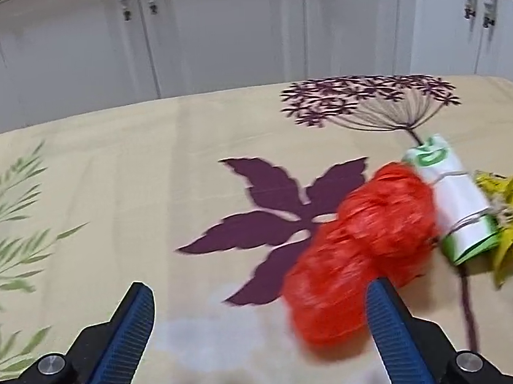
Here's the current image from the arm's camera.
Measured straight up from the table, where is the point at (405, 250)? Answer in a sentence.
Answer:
It's 1.4 in up.
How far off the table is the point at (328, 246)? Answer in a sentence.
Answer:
It's 1.3 in up.
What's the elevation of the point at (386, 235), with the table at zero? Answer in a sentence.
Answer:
Its height is 1.5 in.
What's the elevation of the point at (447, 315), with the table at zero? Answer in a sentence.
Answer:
Its height is 0.0 in.
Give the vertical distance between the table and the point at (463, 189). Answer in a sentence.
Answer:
It's 1.1 in up.
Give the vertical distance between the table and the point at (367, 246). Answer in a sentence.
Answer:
Its height is 1.3 in.
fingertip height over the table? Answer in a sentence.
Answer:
The tips are 1.7 in up.
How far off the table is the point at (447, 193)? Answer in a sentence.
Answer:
It's 1.0 in up.
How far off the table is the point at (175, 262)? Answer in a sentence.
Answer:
It's 0.0 in up.
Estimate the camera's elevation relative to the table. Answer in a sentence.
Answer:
The camera is at 6.1 in.
